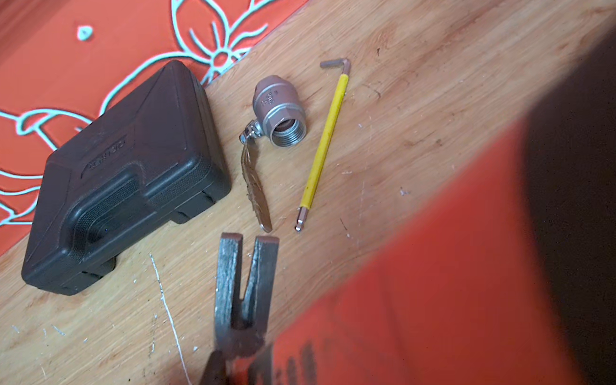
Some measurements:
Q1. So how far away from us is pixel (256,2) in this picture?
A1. 40.7cm

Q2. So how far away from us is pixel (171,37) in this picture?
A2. 38.0cm

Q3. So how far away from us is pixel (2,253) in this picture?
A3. 44.7cm

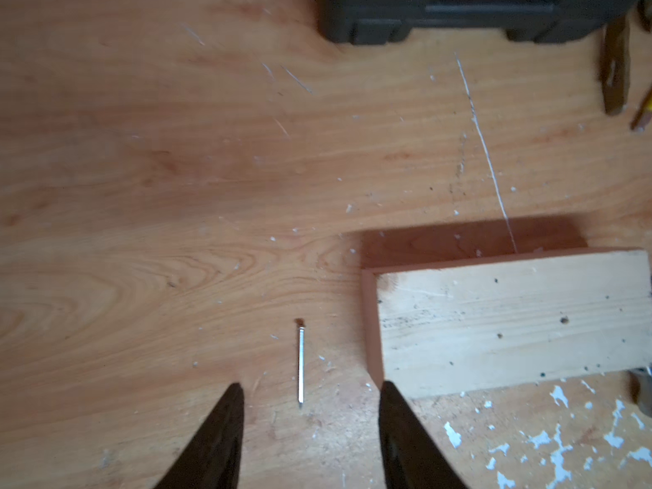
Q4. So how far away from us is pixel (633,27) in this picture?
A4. 26.0cm

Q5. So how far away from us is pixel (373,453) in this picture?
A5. 22.4cm

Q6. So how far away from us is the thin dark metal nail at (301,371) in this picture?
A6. 21.5cm

